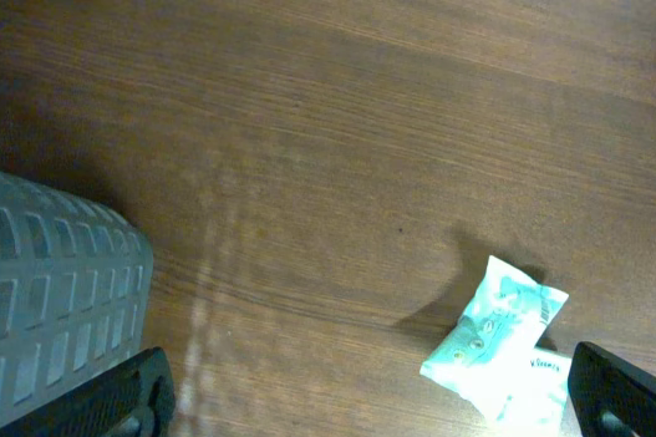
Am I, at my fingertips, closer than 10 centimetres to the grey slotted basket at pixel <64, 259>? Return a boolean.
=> false
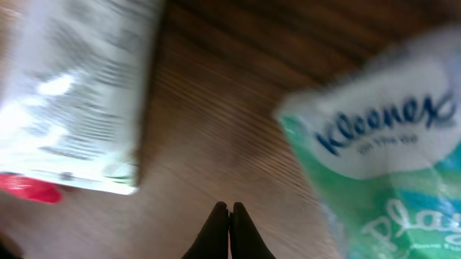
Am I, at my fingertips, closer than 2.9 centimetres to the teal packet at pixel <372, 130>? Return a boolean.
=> false
